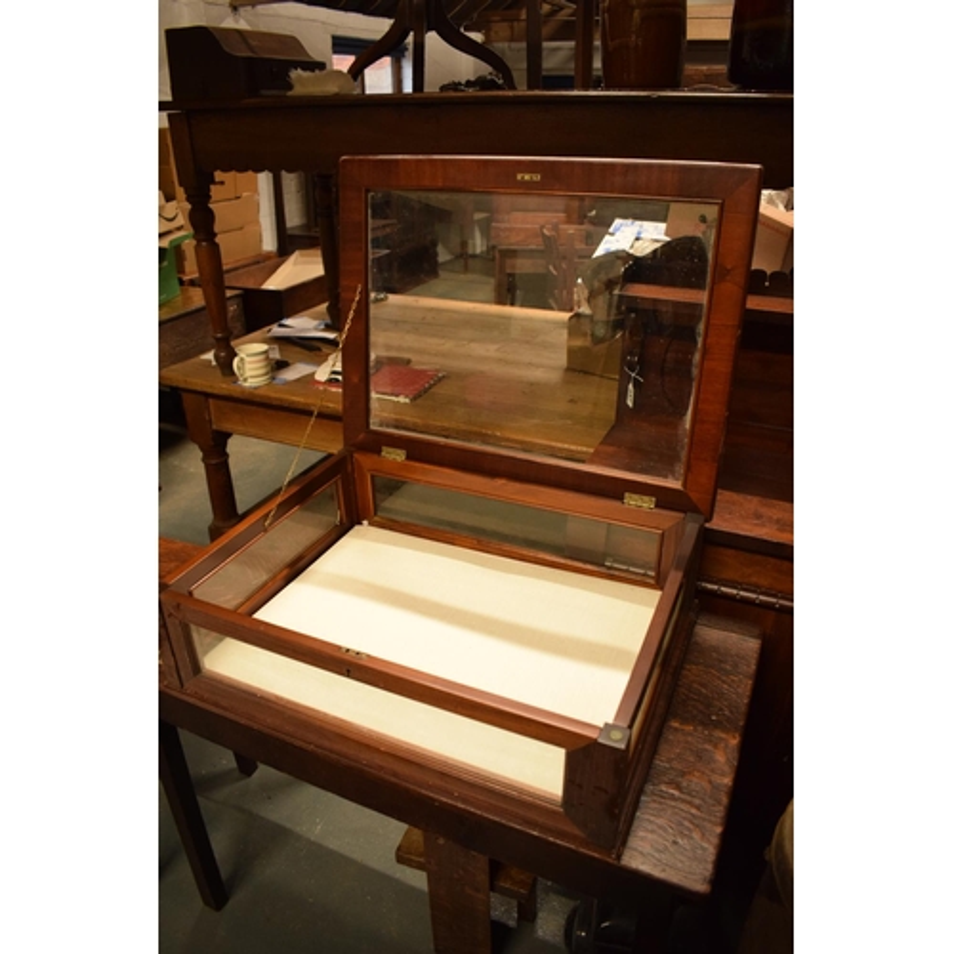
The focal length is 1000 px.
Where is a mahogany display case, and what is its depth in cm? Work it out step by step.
Position in the image: (495, 500)
Edges: (380, 769), (638, 163)
Span in the image = sqrt((638 - 380)^2 + (769 - 163)^2) = 659 px
Actual span: about 81.1 cm
Depth = focal length * actual span / span in the image = 1000 * 81.1 / 659 = 123.1 cm
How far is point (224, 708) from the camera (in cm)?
112.0
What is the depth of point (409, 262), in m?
1.391
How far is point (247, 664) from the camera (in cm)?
113.1
